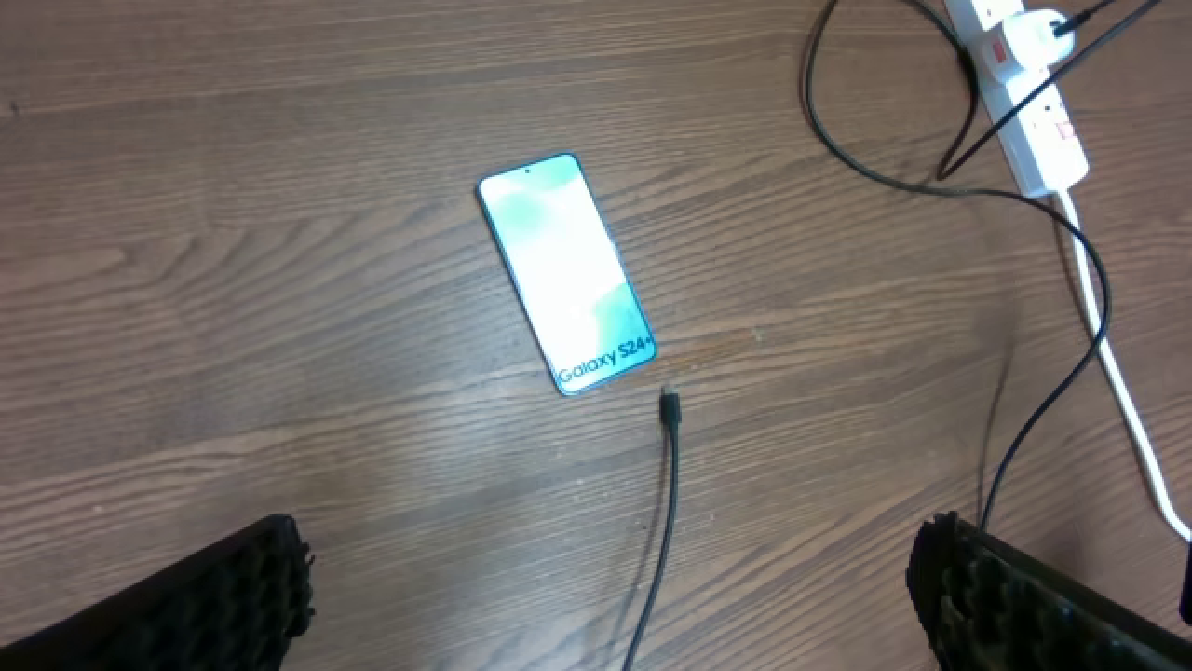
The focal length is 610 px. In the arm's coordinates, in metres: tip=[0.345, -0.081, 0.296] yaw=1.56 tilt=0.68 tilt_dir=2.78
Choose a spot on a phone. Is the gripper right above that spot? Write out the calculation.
Phone: pixel (582, 304)
Spot straight below the gripper: (466, 467)
Gap right in the picture ≈ 0.072 m
Gap up in the picture ≈ 0.109 m
Picture right, in the arm's axes = (cos(yaw), sin(yaw)) = (cos(1.56), sin(1.56)) = (0.011, 1.000)
Picture up, in the arm's axes = (-sin(yaw), cos(yaw)) = (-1.000, 0.011)
Move = gap right × picture right + gap up × picture up = 0.072 × (0.011, 1.000) + 0.109 × (-1.000, 0.011) = (-0.108, 0.073) m
Goal = tip + move = (0.345, -0.081) + (-0.108, 0.073) = (0.237, -0.008) m
Distance to move = √((-0.108)² + 0.073²) = 0.130 m
Lined up (within 0.02 m)? 0.130 ≥ 0.02, so no
